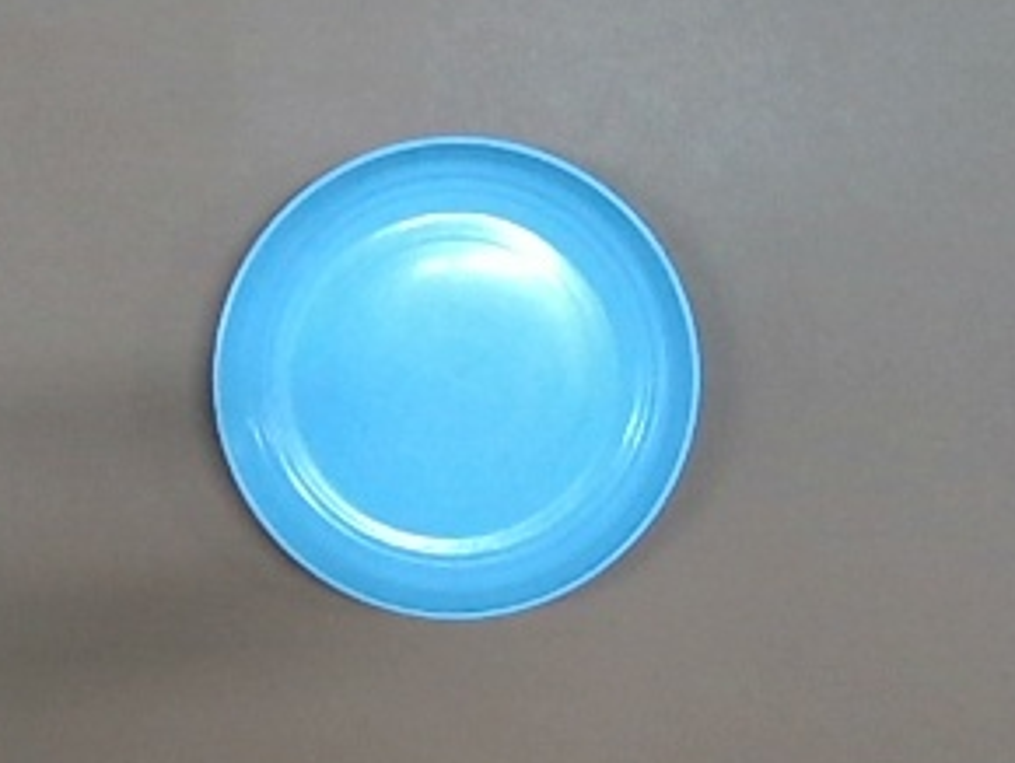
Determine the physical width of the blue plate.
Roughly 19.7 cm.
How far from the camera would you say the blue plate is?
Roughly 56.9 cm.
